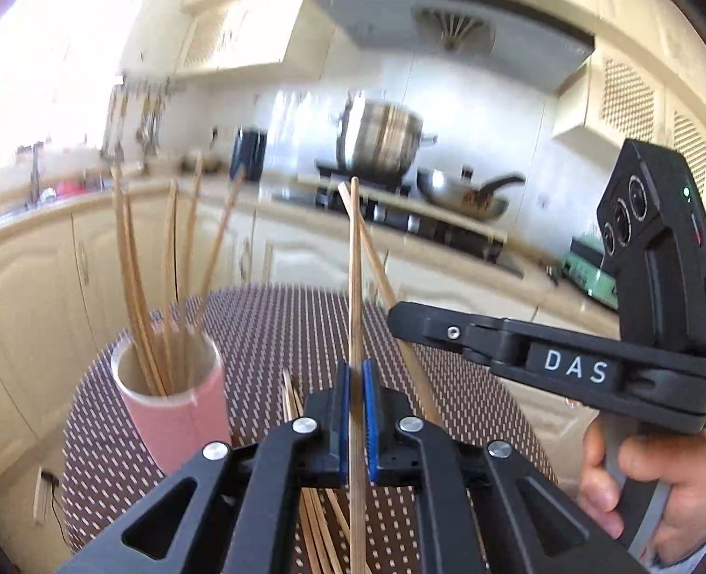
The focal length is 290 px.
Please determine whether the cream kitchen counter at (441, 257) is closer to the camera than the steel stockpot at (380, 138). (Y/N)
Y

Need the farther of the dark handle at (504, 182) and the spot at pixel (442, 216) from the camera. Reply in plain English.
The spot at pixel (442, 216) is further away.

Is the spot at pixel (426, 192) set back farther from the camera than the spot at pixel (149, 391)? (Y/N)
Y

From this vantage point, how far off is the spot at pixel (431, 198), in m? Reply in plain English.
Maybe 0.821 meters.

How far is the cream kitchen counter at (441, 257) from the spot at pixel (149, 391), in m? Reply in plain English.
My estimate is 0.625 meters.

